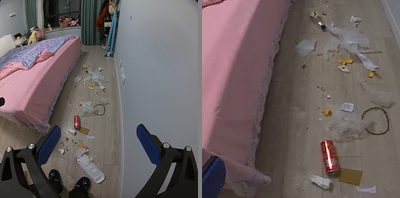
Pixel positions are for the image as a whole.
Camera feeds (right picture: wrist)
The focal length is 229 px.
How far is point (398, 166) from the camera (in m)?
0.875
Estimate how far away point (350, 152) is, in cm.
92.1
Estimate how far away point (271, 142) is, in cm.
95.2
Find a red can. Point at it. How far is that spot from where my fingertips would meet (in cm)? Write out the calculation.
Where the fingertips would meet: at (316, 152), depth: about 13.1 cm
Red can: at (329, 157), depth: about 87.5 cm
Ahead = object depth - fingertip depth = 87.5 - 13.1 = 74.4 cm
Right of the fingertips: about 5.0 cm
Down from the fingertips: about 21.6 cm
Distance = sqrt(ahead^2 + right^2 + down^2) = sqrt(74.4^2 + 5.0^2 + 21.6^2) = 77.6 cm
